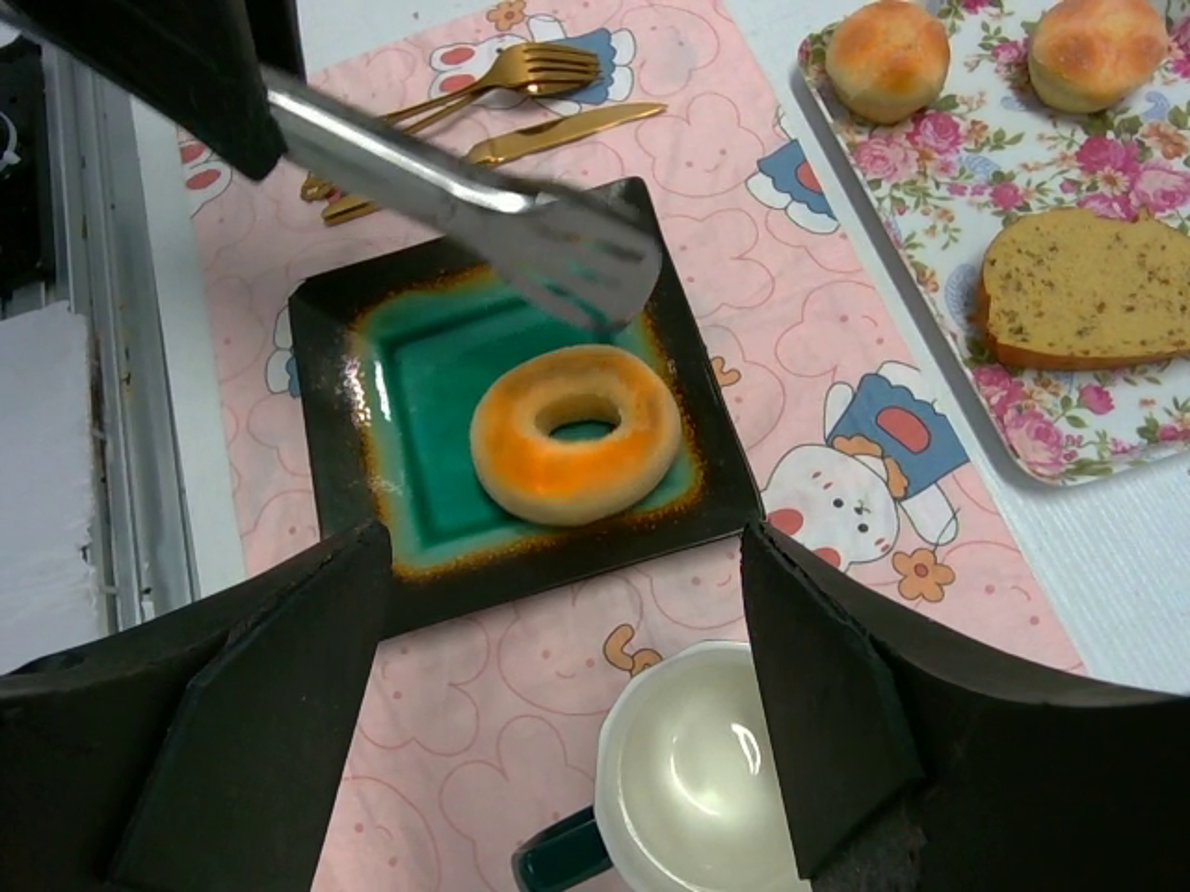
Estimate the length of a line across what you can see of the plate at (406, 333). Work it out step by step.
Real size ≈ 20.6 cm
Edge pixels: (312, 468), (704, 351)
Size in the image = sqrt((704 - 312)^2 + (468 - 351)^2) = 409 px
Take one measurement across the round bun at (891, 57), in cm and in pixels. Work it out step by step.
Real size ≈ 6.2 cm
Edge pixels: (836, 88), (943, 30)
Size in the image = sqrt((943 - 836)^2 + (88 - 30)^2) = 122 px
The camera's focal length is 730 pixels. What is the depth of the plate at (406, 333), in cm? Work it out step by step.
Depth = focal length * real size / size in the image = 730 * 20.6 / 409 = 36.8 cm
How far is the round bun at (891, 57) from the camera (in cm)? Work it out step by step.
Depth = focal length * real size / size in the image = 730 * 6.2 / 122 = 37.1 cm
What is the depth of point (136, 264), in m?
0.456
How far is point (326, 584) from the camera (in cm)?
11.0
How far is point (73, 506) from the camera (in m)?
0.400
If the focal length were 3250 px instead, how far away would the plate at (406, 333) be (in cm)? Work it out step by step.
Depth = focal length * real size / size in the image = 3250 * 20.6 / 409 = 163.7 cm
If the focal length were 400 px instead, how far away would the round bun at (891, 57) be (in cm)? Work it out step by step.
Depth = focal length * real size / size in the image = 400 * 6.2 / 122 = 20.3 cm
